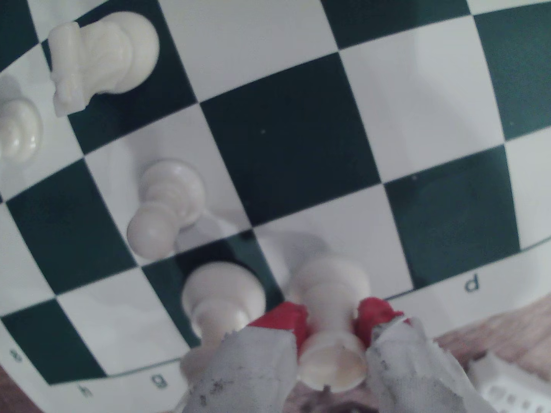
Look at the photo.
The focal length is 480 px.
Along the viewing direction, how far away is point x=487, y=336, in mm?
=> Roughly 145 millimetres from the viewpoint.
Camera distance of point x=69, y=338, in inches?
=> Around 5.8 inches.
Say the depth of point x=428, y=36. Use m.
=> Maybe 0.106 metres.
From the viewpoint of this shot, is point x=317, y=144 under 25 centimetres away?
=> yes
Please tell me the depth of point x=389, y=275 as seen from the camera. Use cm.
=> 13.4 centimetres, roughly.
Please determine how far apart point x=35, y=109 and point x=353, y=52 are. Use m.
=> About 0.088 metres apart.
